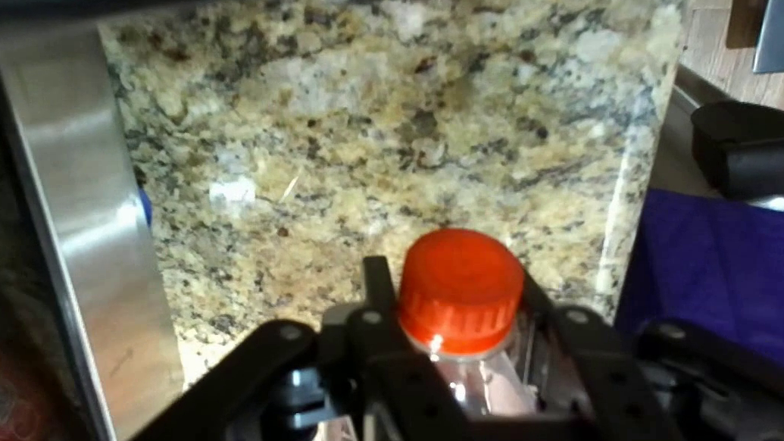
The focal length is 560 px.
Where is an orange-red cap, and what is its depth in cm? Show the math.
Pixel: (460, 293)
Edges: (401, 282), (519, 302)
Size in the image = √((519 − 401)² + (302 − 282)²) = 120 px
Physical size ≈ 2.9 cm
Distance = focal length × physical size ÷ size in the image = 560 × 2.9 ÷ 120 = 13.5 cm
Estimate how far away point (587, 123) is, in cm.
18.7
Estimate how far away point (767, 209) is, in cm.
38.6
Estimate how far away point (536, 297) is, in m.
0.14
